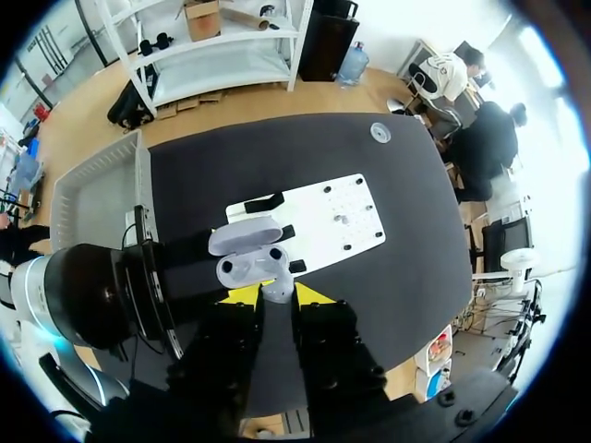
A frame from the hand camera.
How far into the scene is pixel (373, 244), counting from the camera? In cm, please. 37.2
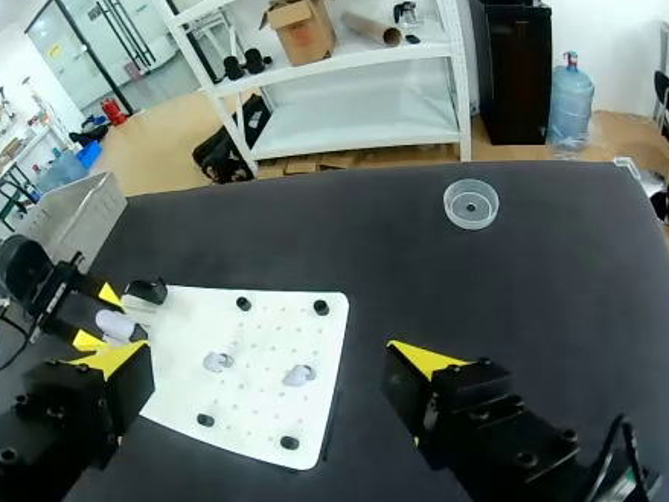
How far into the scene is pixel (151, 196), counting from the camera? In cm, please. 51.6
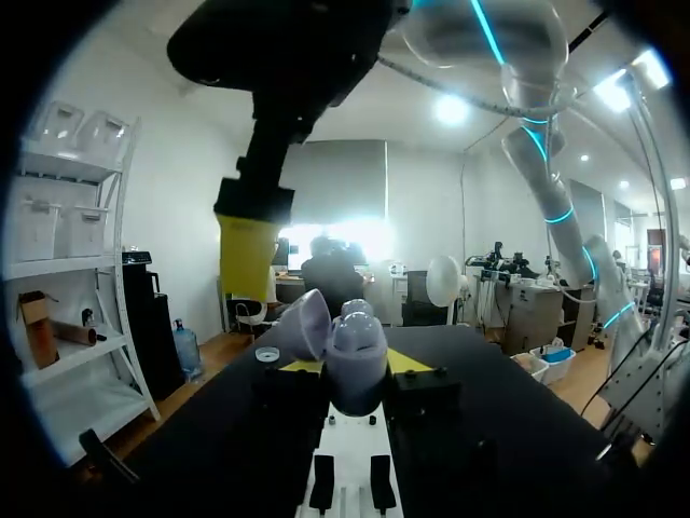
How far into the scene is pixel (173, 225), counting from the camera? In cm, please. 154.3
